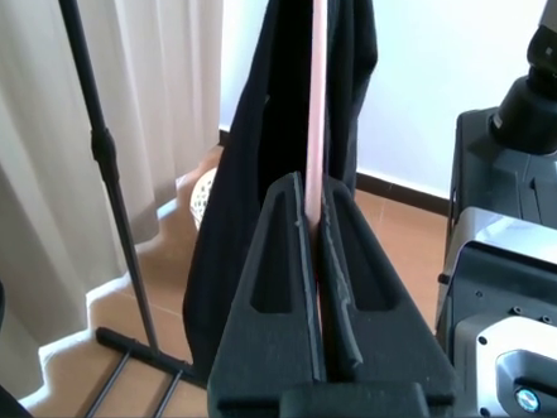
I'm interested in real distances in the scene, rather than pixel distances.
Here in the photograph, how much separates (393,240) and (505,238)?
127.9 centimetres

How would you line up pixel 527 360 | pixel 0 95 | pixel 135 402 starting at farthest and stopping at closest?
pixel 135 402
pixel 0 95
pixel 527 360

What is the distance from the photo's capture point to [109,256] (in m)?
1.30

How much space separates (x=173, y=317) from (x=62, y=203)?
52.4 centimetres

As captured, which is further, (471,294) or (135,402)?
(135,402)

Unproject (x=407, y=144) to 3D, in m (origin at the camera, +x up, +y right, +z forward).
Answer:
(0.253, 0.504, 1.595)

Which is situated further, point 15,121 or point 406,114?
point 406,114

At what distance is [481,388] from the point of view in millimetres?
323

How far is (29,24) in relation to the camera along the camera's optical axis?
0.69 m

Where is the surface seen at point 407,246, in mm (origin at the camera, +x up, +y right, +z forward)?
(-154, 523, 1660)

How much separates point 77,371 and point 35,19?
961 mm

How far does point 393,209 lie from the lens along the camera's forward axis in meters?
1.82

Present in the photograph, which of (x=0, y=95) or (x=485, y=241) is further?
(x=0, y=95)

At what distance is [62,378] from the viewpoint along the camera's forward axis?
117.3 cm

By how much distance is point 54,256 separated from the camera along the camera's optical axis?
1.00 m

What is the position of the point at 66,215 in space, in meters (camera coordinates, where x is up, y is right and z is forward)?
(-0.016, -0.545, 1.039)

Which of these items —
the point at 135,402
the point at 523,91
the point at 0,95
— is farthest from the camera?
the point at 135,402

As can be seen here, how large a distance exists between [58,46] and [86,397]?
0.93 m

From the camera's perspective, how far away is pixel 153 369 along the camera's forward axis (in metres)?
1.21

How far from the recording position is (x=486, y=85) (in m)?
1.32

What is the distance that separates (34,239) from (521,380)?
37.07 inches

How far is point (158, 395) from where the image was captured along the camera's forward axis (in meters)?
1.16

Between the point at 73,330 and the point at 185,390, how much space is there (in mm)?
394
